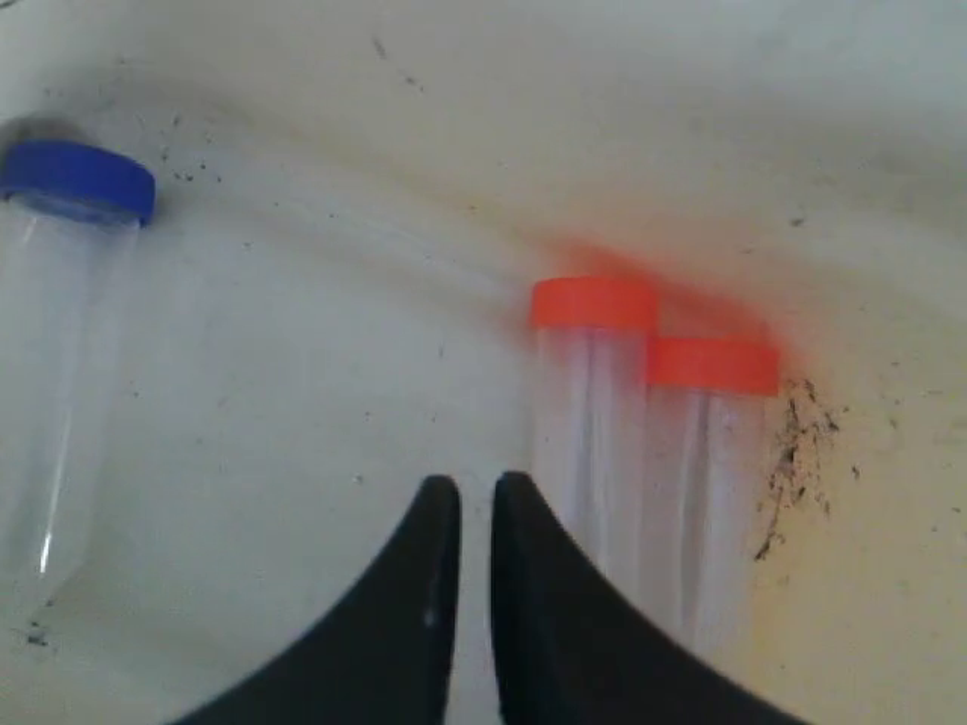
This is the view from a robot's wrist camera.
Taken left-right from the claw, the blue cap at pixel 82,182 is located 3.8 inches left.
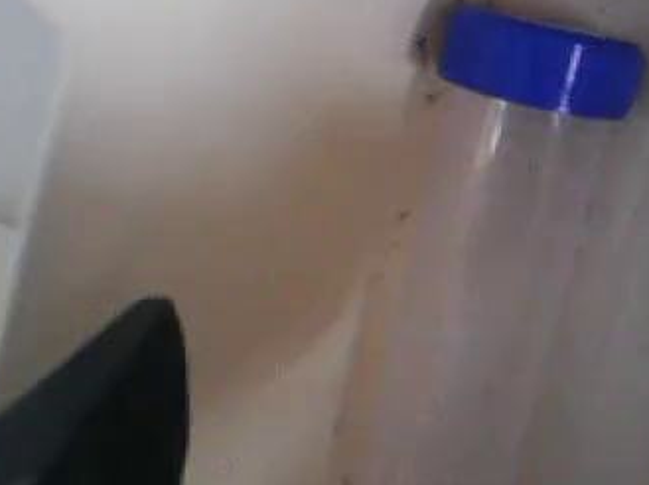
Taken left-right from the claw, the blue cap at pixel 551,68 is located 0.6 inches right.
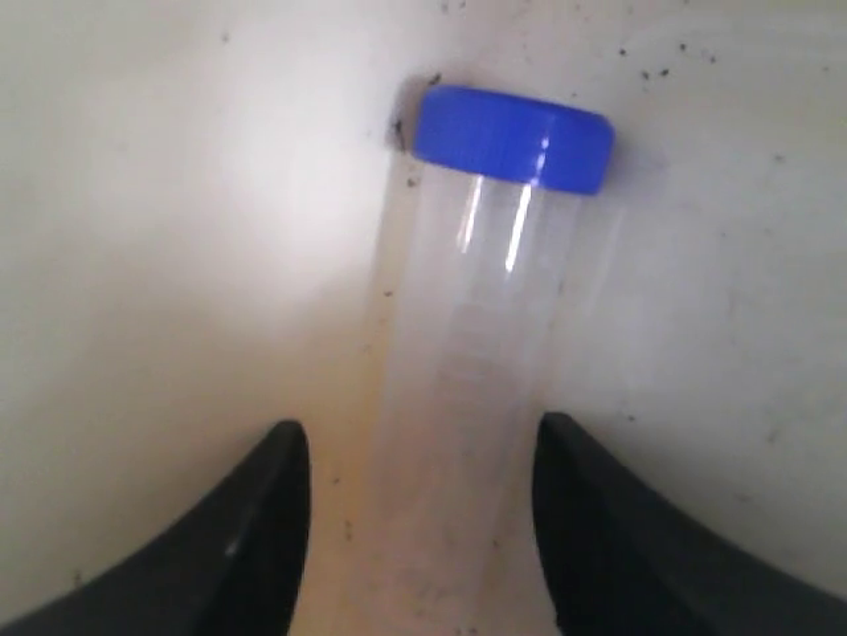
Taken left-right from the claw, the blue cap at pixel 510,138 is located 0.5 inches right.
